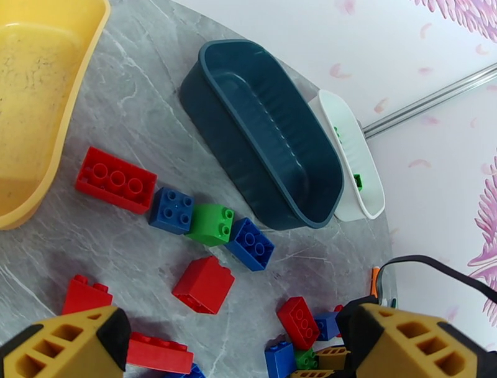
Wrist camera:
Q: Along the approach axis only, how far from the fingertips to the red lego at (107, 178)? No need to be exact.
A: Around 11 centimetres.
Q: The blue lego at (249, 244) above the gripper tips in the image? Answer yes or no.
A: Yes.
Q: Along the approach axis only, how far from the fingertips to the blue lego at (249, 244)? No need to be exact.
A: Around 15 centimetres.
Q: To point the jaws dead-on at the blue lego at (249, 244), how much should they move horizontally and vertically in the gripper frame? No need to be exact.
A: Right 1 centimetre, then down 8 centimetres.
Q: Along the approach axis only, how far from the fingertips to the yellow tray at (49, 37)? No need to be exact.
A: Around 18 centimetres.
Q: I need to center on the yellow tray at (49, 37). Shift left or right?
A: Left.
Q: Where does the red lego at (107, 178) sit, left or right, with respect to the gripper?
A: Left.
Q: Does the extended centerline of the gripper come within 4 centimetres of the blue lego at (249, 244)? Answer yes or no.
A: No.
